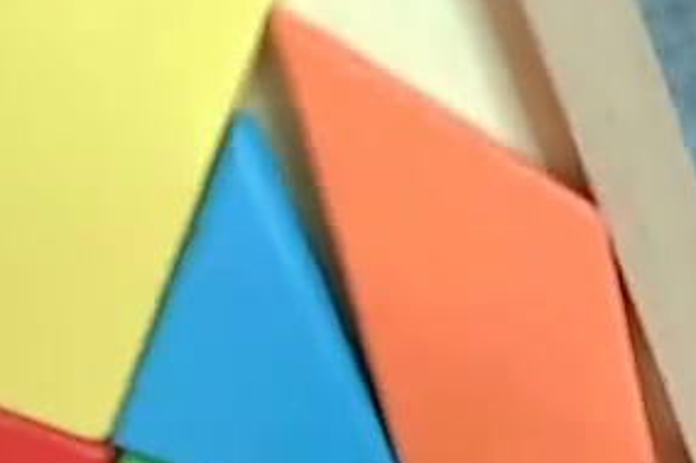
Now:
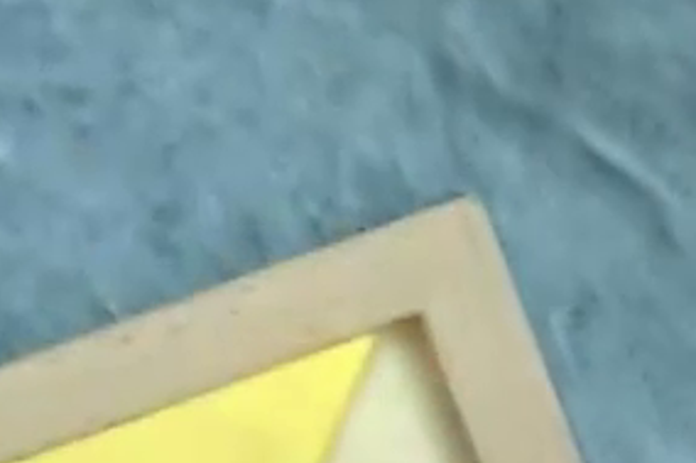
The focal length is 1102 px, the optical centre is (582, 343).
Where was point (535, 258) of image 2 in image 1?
out of view
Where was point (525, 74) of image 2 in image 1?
out of view
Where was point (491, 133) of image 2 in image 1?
out of view
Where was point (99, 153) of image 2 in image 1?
out of view
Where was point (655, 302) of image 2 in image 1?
out of view
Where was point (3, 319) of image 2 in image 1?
out of view
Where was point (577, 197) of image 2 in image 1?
out of view
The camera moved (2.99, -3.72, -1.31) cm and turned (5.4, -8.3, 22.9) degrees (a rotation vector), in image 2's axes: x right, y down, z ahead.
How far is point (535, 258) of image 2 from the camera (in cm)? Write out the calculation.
Match in image 1: out of view, so can't triangulate
Depth by eye ≈ 12.0 cm
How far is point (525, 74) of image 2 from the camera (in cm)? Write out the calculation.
Match in image 1: out of view, so can't triangulate
Depth by eye ≈ 11.7 cm
